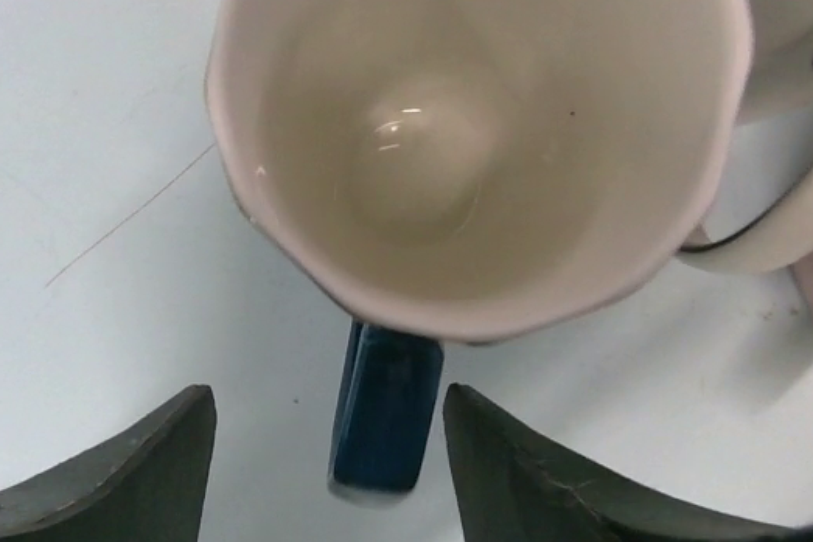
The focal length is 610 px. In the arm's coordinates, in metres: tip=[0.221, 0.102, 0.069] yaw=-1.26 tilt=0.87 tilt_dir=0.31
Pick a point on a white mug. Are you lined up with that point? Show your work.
White mug: at (479, 138)
Where the gripper would land if lowered straight down: (328, 396)
Gap right in the image ≈ 0.046 m
Gap up in the image ≈ 0.075 m
Image right, in the arm's axes = (cos(yaw), sin(yaw)) = (cos(-1.26), sin(-1.26)) = (0.306, -0.952)
Image up, in the arm's axes = (-sin(yaw), cos(yaw)) = (0.952, 0.306)
Move = gap right × image right + gap up × image up = 0.046 × (0.306, -0.952) + 0.075 × (0.952, 0.306) = (0.085, -0.021) m
Target = tip + move = (0.221, 0.102) + (0.085, -0.021) = (0.306, 0.081) m
Length of the move = √(0.085² + (-0.021)²) = 0.088 m
Lined up (within 0.02 m)? 0.088 ≥ 0.02, so no
